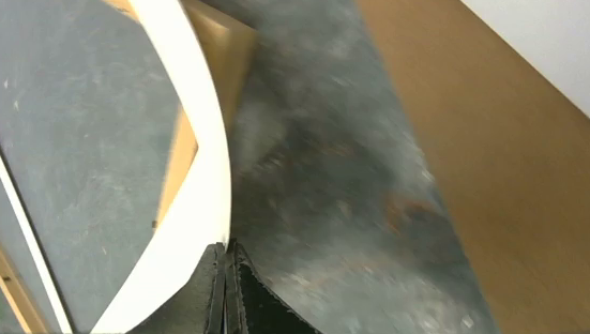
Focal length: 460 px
Estimate how far from the lens pixel x=162, y=267 is. -> 0.234 m
I need to know: is pixel x=522, y=306 over 0.08 m from the camera? True or false? -> true
Please verify whether the lens is less than 0.1 m from pixel x=41, y=61. True or false? -> false
For the log: distance between pixel x=171, y=25 and pixel x=327, y=258? -> 0.110 m
how far is pixel x=449, y=86 from pixel x=522, y=306 in real life -> 0.061 m
